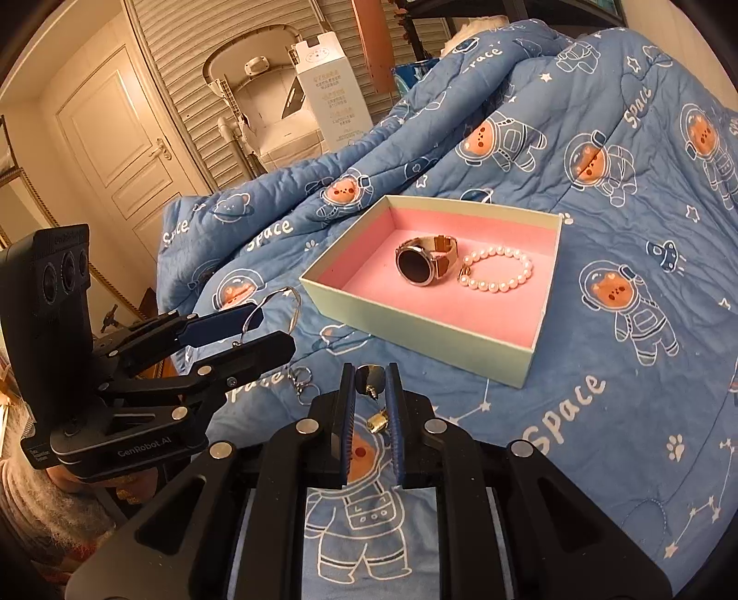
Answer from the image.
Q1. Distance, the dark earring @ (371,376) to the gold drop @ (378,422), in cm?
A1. 8.7

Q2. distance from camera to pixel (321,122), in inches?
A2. 21.1

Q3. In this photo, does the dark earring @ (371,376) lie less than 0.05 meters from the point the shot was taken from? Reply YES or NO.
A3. NO

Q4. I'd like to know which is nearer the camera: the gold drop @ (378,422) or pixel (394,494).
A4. pixel (394,494)

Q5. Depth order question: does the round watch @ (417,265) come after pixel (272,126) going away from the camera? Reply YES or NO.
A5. NO

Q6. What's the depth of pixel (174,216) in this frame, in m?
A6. 0.352

